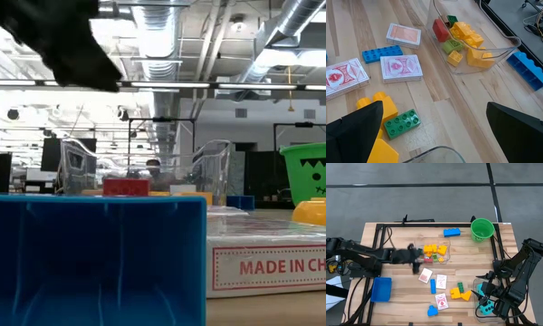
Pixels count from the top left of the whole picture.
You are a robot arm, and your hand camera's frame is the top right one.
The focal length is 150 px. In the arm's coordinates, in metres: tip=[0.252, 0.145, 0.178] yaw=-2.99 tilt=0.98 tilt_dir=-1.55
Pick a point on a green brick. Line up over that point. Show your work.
Green brick: pixel (403, 122)
Spot straight below the gripper: (406, 152)
Offset right in the picture ≈ -0.012 m
Offset up in the picture ≈ 0.048 m
Picture right, in the arm's axes = (cos(yaw), sin(yaw)) = (cos(-2.99), sin(-2.99)) = (-0.989, -0.151)
Picture up, in the arm's axes = (-sin(yaw), cos(yaw)) = (0.151, -0.989)
Move = offset right × picture right + offset up × picture up = -0.012 × (-0.989, -0.151) + 0.048 × (0.151, -0.989) = (0.019, -0.046) m
Target = tip + move = (0.252, 0.145) + (0.019, -0.046) = (0.271, 0.099) m
Length of the move = √(0.019² + (-0.046)²) = 0.050 m
Lined up before moving (within 0.02 m)? 0.050 ≥ 0.02, so no
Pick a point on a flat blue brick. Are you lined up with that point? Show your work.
Flat blue brick: pixel (383, 53)
Spot straight below the gripper: (406, 152)
Offset right in the picture ≈ -0.073 m
Offset up in the picture ≈ 0.220 m
Picture right, in the arm's axes = (cos(yaw), sin(yaw)) = (cos(-2.99), sin(-2.99)) = (-0.989, -0.151)
Picture up, in the arm's axes = (-sin(yaw), cos(yaw)) = (0.151, -0.989)
Move = offset right × picture right + offset up × picture up = -0.073 × (-0.989, -0.151) + 0.220 × (0.151, -0.989) = (0.105, -0.207) m
Target = tip + move = (0.252, 0.145) + (0.105, -0.207) = (0.357, -0.062) m
Length of the move = √(0.105² + (-0.207)²) = 0.232 m
Lined up (within 0.02 m)? 0.232 ≥ 0.02, so no
